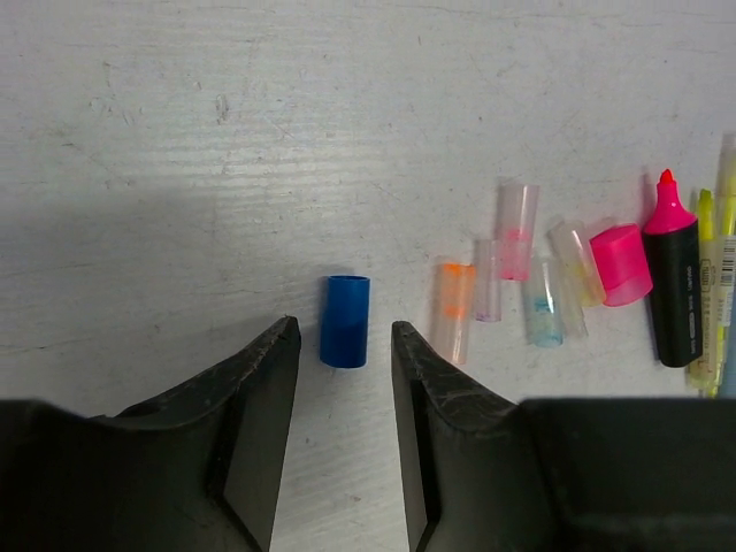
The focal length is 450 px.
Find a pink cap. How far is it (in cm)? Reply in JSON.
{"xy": [619, 255], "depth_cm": 19.8}
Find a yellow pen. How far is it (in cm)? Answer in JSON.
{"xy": [704, 370], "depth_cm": 23.9}
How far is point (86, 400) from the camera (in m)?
0.14
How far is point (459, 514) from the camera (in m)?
0.06
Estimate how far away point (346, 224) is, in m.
0.16
